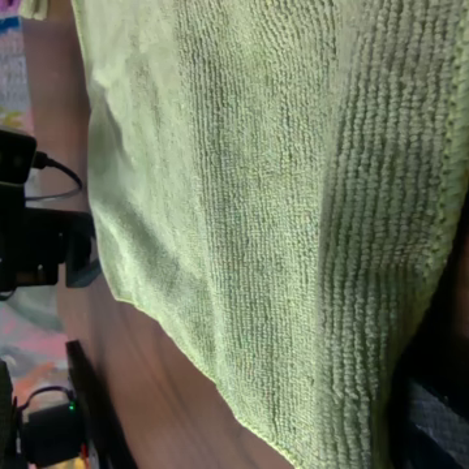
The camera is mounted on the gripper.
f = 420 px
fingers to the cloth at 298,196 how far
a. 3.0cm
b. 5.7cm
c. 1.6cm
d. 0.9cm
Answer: b
